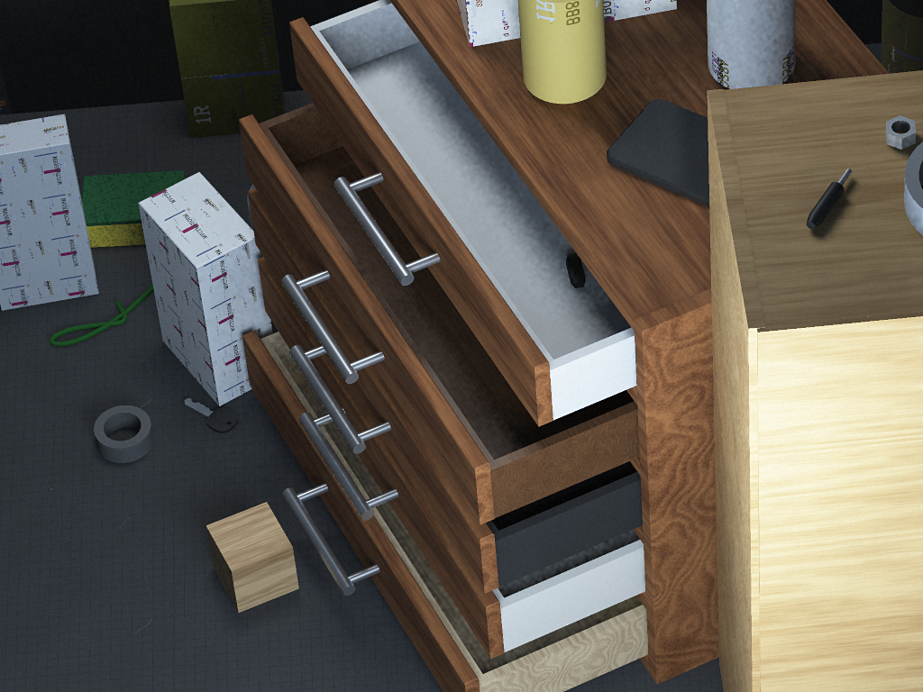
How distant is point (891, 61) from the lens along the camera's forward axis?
3.35 meters

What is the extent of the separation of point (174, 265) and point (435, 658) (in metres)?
0.42

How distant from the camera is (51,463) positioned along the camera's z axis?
321.1cm

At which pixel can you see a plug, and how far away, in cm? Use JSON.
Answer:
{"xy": [575, 270], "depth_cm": 284.8}

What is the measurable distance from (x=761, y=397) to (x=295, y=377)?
85.2 cm

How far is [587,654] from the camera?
2.98 meters

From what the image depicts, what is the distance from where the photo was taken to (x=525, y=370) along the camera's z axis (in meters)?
2.73

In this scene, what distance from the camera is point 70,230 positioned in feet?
10.76

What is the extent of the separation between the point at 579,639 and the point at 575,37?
1.579 feet

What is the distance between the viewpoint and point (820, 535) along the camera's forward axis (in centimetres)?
256.3

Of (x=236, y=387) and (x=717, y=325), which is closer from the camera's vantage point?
(x=717, y=325)

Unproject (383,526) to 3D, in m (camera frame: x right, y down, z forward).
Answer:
(-0.063, 0.145, 3.054)

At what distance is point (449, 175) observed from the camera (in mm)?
2937

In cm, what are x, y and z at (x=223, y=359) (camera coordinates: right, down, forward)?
(-20.0, 1.1, 320.7)

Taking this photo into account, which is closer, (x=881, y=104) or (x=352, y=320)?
(x=881, y=104)

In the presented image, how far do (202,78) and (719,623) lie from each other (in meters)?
0.77

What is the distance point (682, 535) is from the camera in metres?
2.90

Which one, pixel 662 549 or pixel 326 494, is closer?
pixel 662 549
